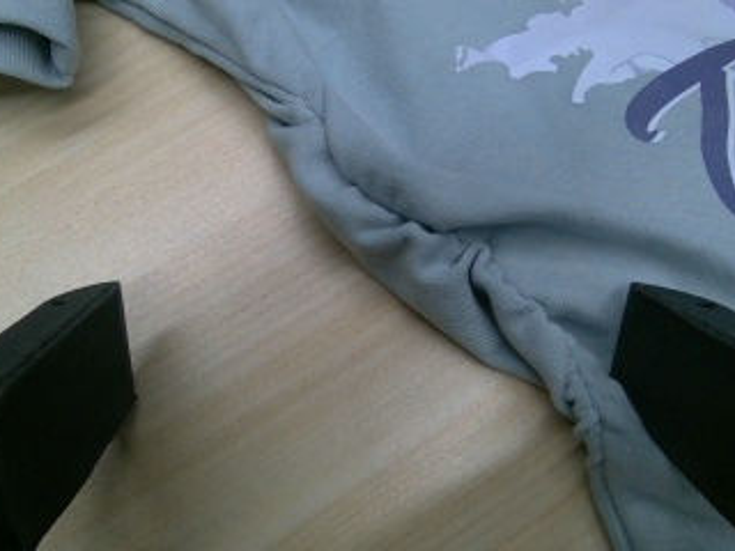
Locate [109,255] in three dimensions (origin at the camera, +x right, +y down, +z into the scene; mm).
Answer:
(-56, -4, 103)

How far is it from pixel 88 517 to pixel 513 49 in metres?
0.127

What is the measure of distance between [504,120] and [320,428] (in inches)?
2.82

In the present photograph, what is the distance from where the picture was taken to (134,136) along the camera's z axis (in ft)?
0.371

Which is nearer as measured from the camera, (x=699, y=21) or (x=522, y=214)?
(x=522, y=214)

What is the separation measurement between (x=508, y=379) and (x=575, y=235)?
0.030 metres

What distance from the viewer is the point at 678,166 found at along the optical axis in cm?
10.5

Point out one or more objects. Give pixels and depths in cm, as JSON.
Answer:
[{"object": "shirt", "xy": [435, 246], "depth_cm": 9.2}]

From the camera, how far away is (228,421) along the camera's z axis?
0.095m

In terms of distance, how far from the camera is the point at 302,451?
0.095 meters

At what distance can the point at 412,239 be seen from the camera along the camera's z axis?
0.091m

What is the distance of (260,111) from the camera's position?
117 mm

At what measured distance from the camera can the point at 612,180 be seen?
0.334 feet

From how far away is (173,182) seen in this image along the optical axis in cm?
11.0

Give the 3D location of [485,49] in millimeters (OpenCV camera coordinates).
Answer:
(25, -49, 109)

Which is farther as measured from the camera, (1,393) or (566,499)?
(566,499)

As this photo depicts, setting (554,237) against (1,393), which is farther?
(554,237)

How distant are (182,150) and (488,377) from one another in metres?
0.084
